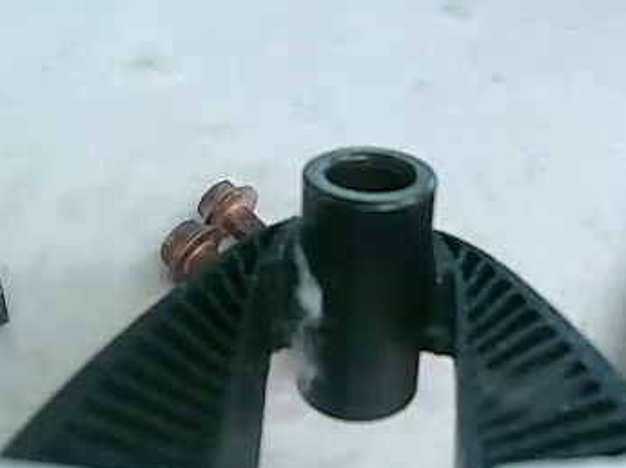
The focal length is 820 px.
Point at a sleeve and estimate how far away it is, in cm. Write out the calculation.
Pixel: (371, 314)
Endpoints: (354, 419), (375, 147)
Apparent size = √((375 − 354)² + (419 − 147)²) = 273 px
Physical size ≈ 4.3 cm
Depth = focal length × physical size ÷ apparent size = 820 × 4.3 ÷ 273 = 12.9 cm
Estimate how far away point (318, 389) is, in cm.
12.9
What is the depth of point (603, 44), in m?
0.388
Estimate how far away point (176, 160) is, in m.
0.286
